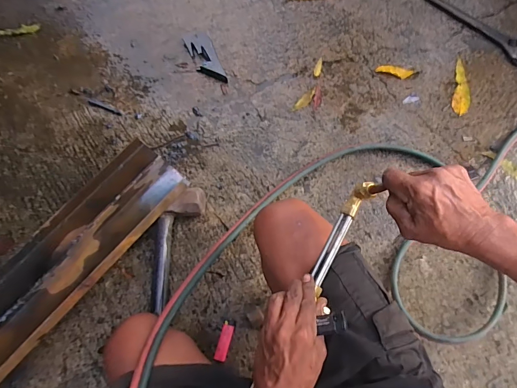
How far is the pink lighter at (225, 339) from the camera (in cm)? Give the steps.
Edges: (229, 321), (218, 362)
Actual size ≈ 8.6 cm
Apparent size = √((229 - 218)² + (362 - 321)²) = 42 px
Focal length ≈ 350 px
Distance from the camera = focal length · actual size / apparent size = 350 · 8.6 / 42 = 71.7 cm
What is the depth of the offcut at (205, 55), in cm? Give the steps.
Edges: (198, 33), (223, 83)
Actual size ≈ 15.3 cm
Apparent size = √((223 - 198)² + (83 - 33)²) = 56 px
Distance from the camera = focal length · actual size / apparent size = 350 · 15.3 / 56 = 95.6 cm
